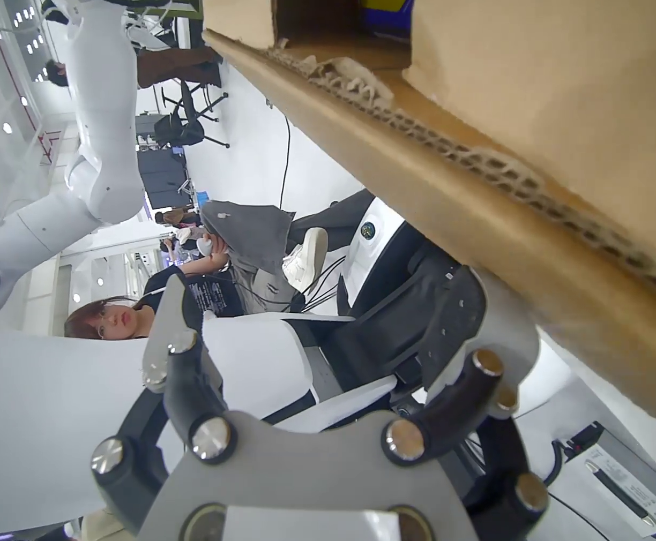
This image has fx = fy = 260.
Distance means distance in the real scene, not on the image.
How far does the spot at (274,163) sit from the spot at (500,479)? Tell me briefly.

Roughly 83.4 inches.

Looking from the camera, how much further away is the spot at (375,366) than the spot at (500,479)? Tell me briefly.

24.1 inches farther.

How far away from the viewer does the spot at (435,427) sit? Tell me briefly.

Depth: 2.4 inches.

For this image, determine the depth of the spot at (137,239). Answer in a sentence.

It's 189.2 inches away.

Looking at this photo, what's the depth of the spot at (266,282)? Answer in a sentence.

The depth is 37.6 inches.

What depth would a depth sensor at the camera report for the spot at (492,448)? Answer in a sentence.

The camera is 2.7 inches from the spot at (492,448).

